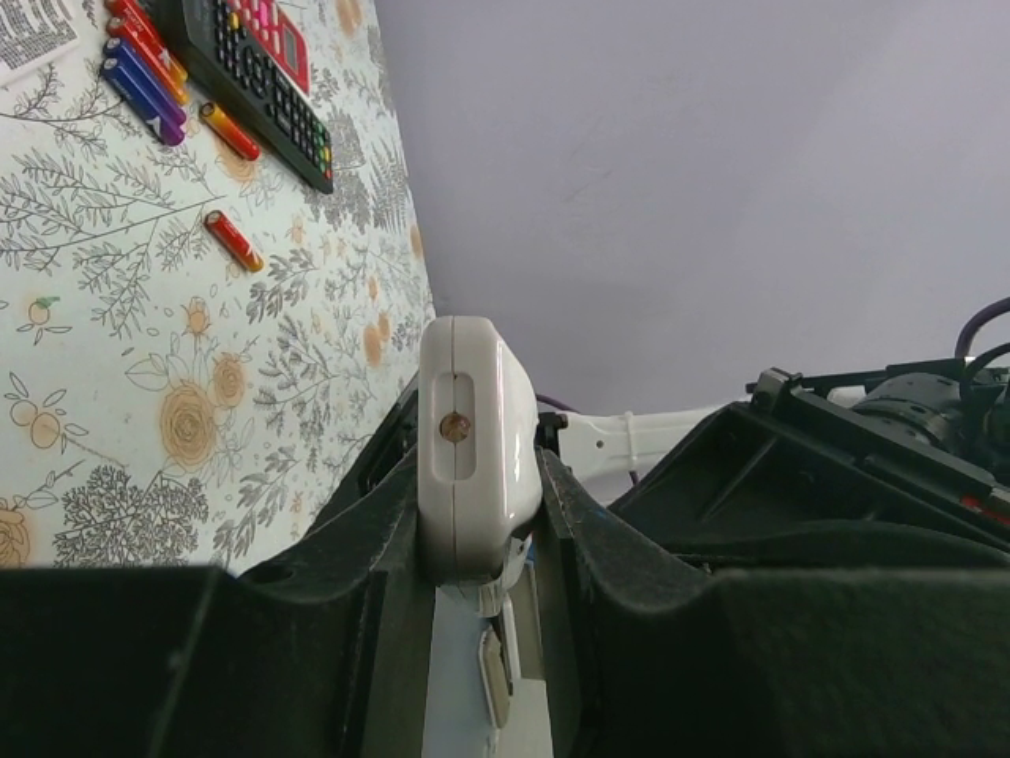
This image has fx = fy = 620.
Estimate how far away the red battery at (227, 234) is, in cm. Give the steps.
Physical span ≈ 4.2 cm
Edge pixels: (208, 213), (260, 269)
Span in pixels = √((260 − 208)² + (269 − 213)²) = 76 px
Depth = focal length × physical span ÷ span in pixels = 620 × 4.2 ÷ 76 = 34.3 cm
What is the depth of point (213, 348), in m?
0.318
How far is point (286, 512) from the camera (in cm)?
37.2
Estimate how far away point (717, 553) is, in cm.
19.0
